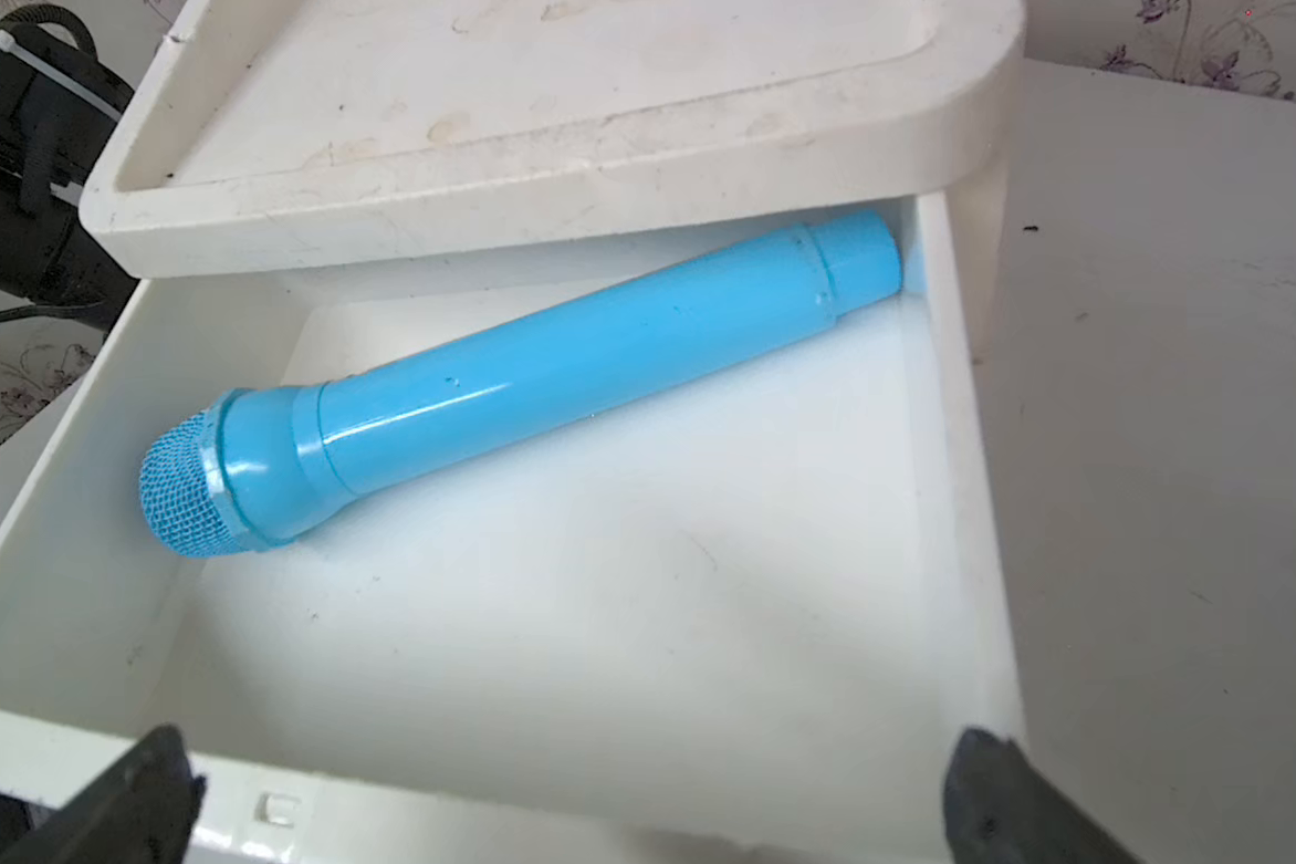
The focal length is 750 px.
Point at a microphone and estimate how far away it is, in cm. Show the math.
Pixel: (251, 474)
Edges: (144, 512), (880, 221)
Size in pixels = √((880 - 144)² + (512 - 221)²) = 791 px
True size ≈ 22.6 cm
Distance = focal length × true size / size in pixels = 750 × 22.6 / 791 = 21.4 cm
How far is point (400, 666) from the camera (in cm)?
20.5
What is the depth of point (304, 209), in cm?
19.7
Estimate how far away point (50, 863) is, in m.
0.073
